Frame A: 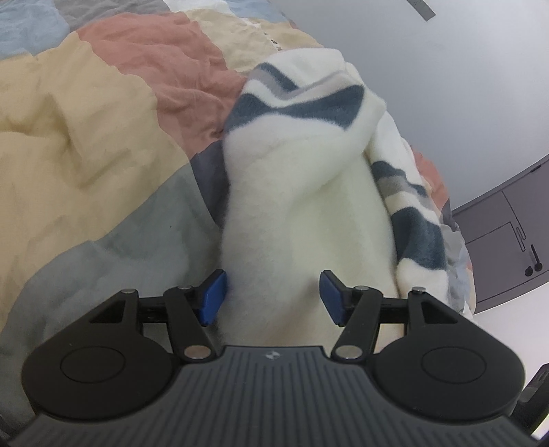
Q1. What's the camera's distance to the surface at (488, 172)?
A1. Roughly 136.0 cm

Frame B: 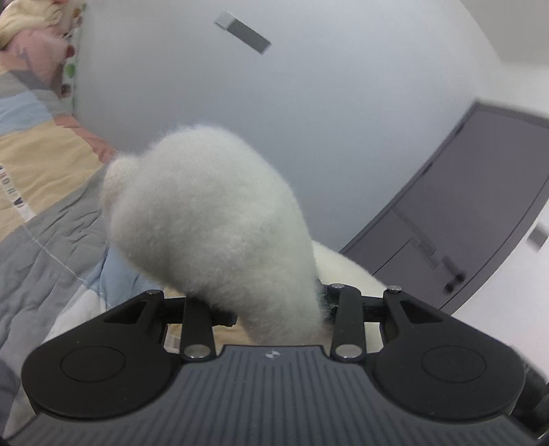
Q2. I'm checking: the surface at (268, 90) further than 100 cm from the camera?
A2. Yes

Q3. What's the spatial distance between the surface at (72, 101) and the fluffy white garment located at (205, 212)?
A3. Roughly 200.0 cm

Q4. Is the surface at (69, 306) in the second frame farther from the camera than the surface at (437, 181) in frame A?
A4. No

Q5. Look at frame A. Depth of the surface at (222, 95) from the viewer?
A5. Roughly 29.1 cm

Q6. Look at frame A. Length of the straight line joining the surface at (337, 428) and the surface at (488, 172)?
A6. Roughly 203.5 cm

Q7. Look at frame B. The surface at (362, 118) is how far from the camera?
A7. Roughly 147.0 cm

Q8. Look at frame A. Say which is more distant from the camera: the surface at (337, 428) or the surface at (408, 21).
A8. The surface at (408, 21)

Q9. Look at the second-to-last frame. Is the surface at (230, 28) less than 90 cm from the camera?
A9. Yes

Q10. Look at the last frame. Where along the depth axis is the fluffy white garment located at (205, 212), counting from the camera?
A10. Roughly 8.6 cm

